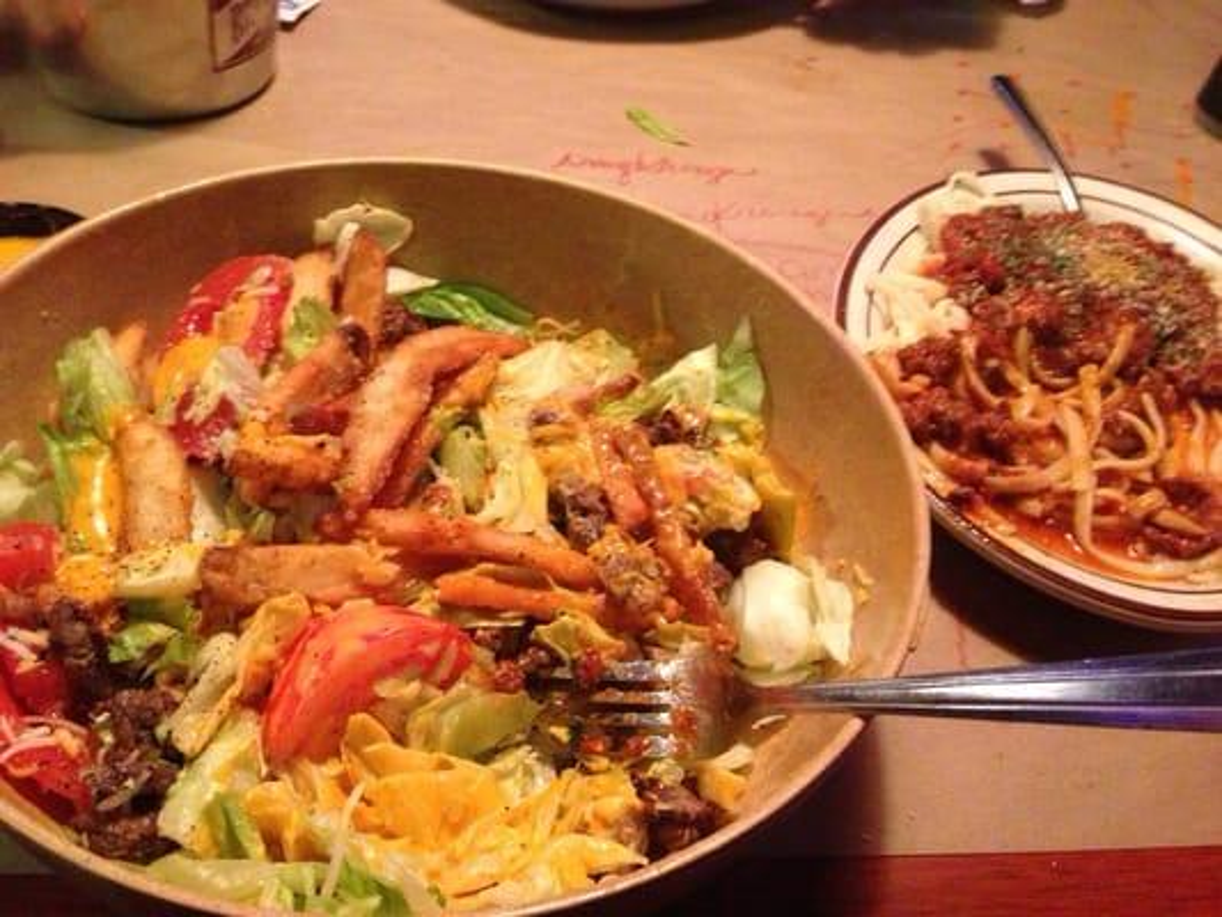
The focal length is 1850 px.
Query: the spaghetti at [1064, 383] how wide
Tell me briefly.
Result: Just about 16.6 centimetres.
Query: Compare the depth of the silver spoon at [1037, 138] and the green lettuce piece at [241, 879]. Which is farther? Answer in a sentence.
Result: The silver spoon is further away.
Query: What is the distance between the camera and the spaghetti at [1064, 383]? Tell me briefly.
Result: 66.5 centimetres, roughly.
